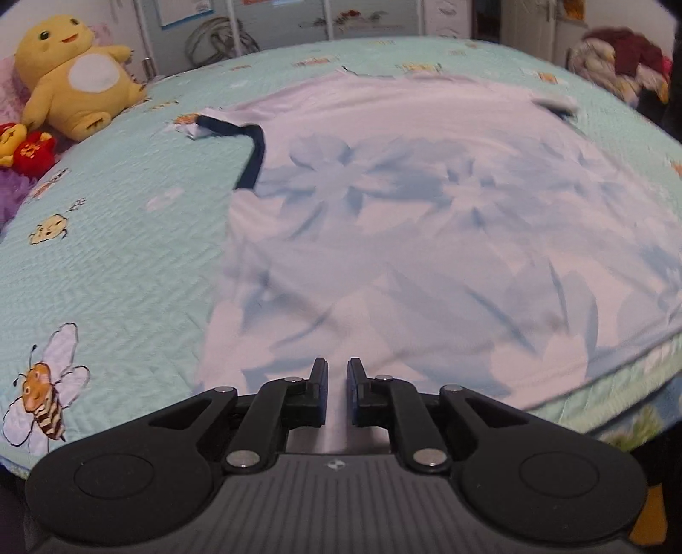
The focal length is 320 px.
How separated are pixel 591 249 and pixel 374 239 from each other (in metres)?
0.186

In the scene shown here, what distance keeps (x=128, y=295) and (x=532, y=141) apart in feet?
1.564

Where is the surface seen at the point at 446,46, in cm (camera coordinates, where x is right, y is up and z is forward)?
(43.5, 95.0, 91.9)

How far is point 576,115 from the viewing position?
437 mm

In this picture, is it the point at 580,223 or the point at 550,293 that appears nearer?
the point at 550,293

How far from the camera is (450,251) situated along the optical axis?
8.29 inches

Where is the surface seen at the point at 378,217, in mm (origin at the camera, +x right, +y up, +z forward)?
(33, 55, 240)

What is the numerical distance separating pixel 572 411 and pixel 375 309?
5.25 inches

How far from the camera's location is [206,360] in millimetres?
176

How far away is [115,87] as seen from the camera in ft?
2.444

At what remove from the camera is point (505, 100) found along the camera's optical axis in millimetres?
425

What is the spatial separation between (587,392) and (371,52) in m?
1.091

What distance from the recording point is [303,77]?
629mm

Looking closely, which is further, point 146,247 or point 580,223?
point 146,247

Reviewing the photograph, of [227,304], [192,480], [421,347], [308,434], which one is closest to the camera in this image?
[192,480]

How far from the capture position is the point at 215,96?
619 millimetres

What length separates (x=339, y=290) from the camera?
19.7cm

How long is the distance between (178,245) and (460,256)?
0.232 metres

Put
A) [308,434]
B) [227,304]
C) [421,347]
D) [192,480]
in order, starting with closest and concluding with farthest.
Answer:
[192,480] → [308,434] → [421,347] → [227,304]

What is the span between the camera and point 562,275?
0.610 feet

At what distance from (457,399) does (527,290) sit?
0.443 ft

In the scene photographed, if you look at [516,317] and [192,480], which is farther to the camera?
[516,317]

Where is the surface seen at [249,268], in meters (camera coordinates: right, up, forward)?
(-0.063, 0.015, 0.224)
